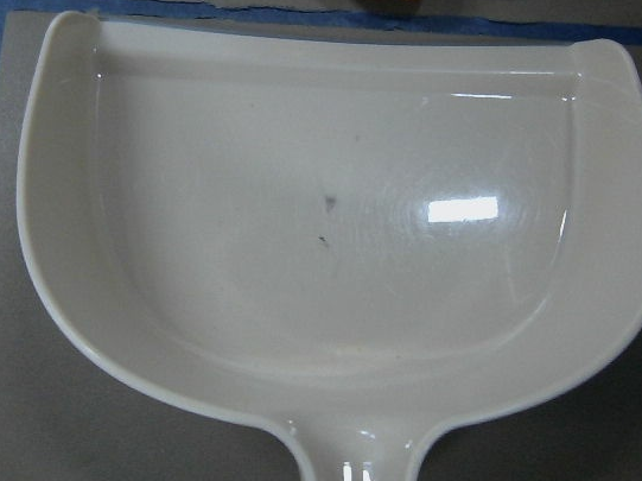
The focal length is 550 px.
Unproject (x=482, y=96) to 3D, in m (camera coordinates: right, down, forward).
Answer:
(0.071, -0.063, 0.243)

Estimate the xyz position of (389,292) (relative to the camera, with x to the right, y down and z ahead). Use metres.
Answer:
(0.028, 0.021, 0.225)

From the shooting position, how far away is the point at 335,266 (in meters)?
0.227

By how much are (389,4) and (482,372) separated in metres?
0.172

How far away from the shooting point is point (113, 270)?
22.1cm

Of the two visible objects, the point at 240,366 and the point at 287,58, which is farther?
the point at 287,58

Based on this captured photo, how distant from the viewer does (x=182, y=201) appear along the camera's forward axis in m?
0.230

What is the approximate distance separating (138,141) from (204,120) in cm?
3.0

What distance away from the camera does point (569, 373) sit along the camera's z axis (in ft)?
0.610

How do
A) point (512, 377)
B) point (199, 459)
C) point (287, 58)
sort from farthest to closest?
point (287, 58), point (199, 459), point (512, 377)

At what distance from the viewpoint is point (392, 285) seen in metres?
0.226

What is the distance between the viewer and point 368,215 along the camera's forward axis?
231 mm

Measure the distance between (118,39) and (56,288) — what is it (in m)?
0.114

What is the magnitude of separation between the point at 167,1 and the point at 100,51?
4.2 centimetres

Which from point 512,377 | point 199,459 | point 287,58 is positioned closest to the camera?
point 512,377

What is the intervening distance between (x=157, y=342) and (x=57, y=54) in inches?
5.00

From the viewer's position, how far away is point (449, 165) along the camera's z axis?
23.7cm

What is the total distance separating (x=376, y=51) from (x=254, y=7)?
63mm

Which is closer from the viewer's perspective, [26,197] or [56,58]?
[26,197]

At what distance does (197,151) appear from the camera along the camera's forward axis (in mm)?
235

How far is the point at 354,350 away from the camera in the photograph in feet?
0.720

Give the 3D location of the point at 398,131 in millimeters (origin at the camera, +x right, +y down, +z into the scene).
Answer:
(33, -47, 239)
